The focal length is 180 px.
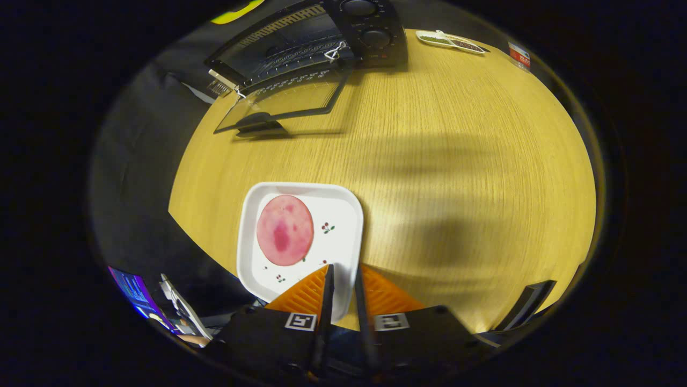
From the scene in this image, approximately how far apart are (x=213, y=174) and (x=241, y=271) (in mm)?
237

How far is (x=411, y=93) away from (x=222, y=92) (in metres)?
0.630

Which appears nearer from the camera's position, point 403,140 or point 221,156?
point 403,140

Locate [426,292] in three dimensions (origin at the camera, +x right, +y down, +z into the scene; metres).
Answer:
(0.071, 0.095, 0.126)

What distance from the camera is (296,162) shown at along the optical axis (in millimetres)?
203

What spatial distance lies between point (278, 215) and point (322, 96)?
0.156 metres

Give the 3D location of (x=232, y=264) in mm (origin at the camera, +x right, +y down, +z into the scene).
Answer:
(-182, 116, 216)

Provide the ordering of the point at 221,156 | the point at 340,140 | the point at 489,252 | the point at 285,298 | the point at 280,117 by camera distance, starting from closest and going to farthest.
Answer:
the point at 285,298 < the point at 489,252 < the point at 280,117 < the point at 340,140 < the point at 221,156

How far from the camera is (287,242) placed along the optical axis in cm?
17.5

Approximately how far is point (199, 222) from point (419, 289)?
1.340 feet

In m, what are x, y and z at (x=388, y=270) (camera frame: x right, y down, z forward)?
(0.036, 0.072, 0.143)

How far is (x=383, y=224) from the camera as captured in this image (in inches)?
6.04

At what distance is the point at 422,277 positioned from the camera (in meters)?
0.132

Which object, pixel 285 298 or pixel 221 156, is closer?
pixel 285 298

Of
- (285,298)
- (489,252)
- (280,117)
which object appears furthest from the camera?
(280,117)

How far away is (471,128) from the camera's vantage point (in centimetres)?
13.8

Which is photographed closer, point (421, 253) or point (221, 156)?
point (421, 253)

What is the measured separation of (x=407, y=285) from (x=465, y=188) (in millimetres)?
112

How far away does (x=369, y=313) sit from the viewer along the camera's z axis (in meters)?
0.077

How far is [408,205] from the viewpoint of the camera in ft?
0.490

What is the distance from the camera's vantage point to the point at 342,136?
18.7cm

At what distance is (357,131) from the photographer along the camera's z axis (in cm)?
18.2

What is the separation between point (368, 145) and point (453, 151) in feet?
0.287
